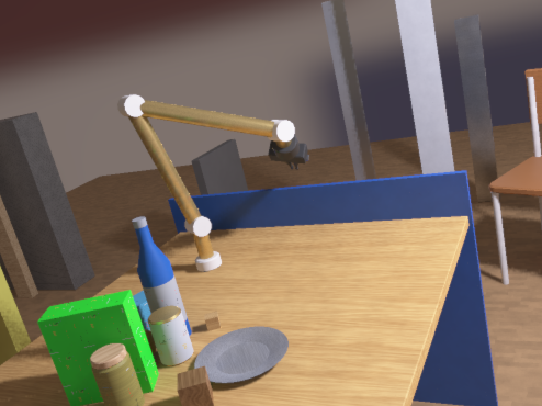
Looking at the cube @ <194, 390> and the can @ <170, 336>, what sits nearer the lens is the cube.
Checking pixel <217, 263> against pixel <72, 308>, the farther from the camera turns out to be pixel <217, 263>.
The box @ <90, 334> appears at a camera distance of 43.5 in.
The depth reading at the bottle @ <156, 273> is 49.5 in.
